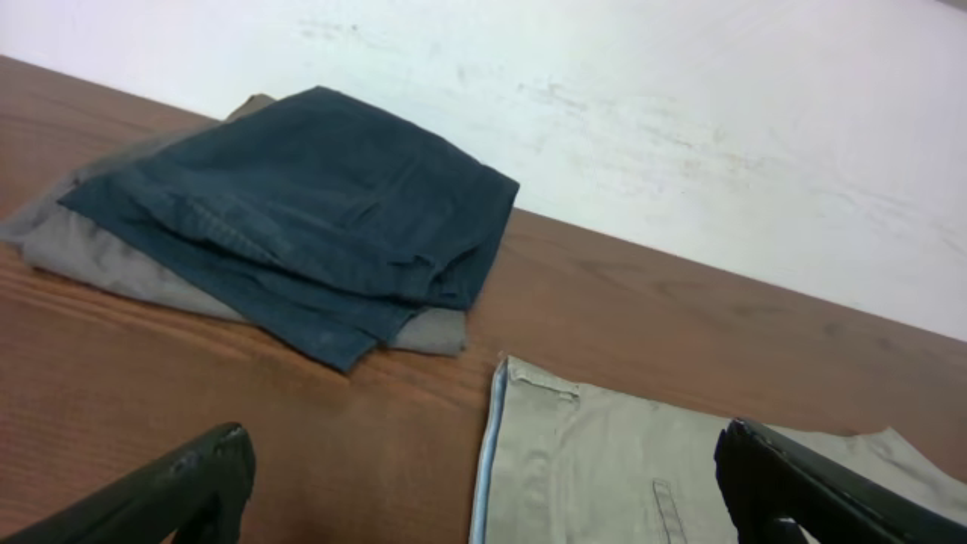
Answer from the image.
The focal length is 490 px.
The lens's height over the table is 9.5 in.
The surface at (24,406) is 0.0 in above the table.
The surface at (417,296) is 1.4 in above the table.
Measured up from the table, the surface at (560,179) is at 2.1 in.
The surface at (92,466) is 0.0 in above the table.
